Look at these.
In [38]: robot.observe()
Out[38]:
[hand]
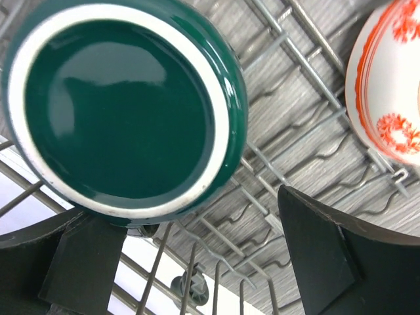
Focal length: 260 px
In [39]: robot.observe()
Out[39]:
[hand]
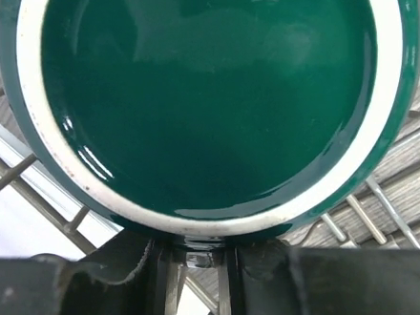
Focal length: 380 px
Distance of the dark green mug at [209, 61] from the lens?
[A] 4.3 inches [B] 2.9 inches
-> B
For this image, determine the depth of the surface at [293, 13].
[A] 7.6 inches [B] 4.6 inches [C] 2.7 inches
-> C
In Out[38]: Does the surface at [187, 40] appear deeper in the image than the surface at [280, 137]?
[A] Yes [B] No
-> B
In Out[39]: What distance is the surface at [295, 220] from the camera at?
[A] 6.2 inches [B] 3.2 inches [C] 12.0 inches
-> B
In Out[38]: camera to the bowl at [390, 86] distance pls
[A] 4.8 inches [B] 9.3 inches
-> A
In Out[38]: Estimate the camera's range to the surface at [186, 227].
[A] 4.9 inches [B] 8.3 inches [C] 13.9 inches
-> B
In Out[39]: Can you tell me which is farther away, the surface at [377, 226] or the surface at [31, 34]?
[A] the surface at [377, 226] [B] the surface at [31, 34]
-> A
